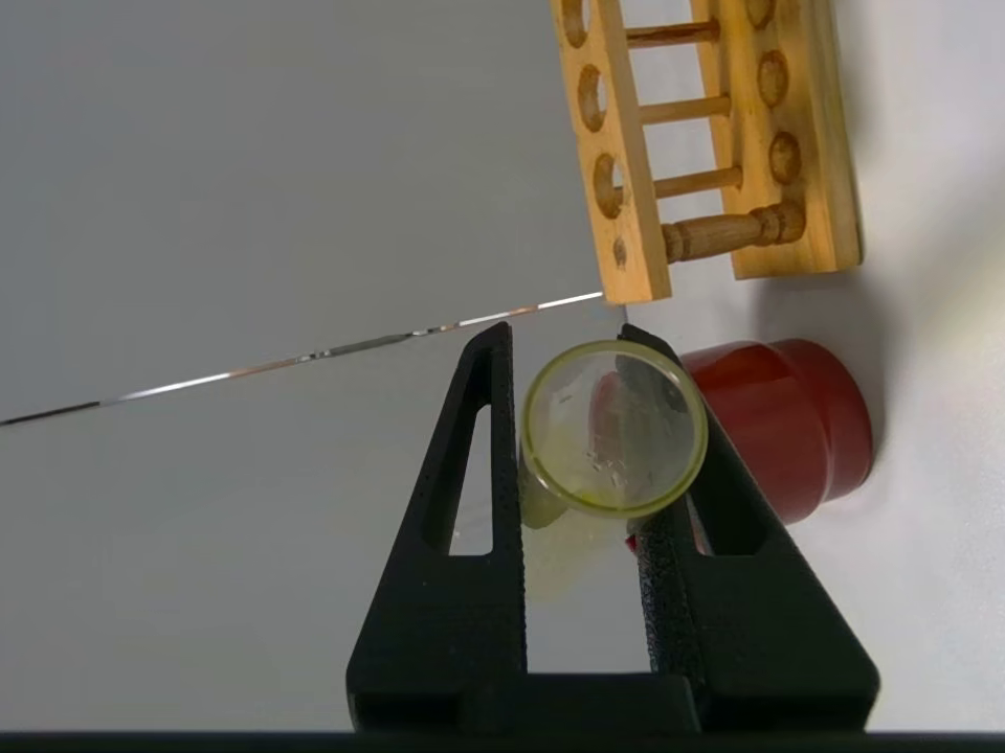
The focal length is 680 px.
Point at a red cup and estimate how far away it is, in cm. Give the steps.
Location: (778, 388)
Opposite edges: (749, 342), (842, 493)
Size in the image = √((842 - 749)² + (493 - 342)²) = 177 px
True size ≈ 6.9 cm
Distance from the camera = focal length × true size / size in the image = 680 × 6.9 / 177 = 26.5 cm
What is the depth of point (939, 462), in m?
0.236
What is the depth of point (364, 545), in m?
0.435
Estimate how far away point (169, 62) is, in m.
0.373
